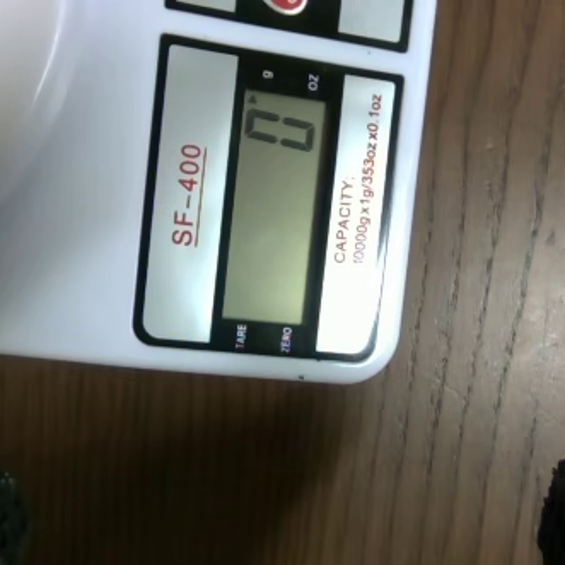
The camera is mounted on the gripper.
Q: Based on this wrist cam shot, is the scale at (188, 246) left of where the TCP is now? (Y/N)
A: Y
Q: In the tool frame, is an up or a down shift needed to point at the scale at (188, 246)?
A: up
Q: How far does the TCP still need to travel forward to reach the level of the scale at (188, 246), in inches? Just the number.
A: 1.9
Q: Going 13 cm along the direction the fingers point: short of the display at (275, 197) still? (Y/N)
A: N
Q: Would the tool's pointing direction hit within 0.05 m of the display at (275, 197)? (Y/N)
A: Y
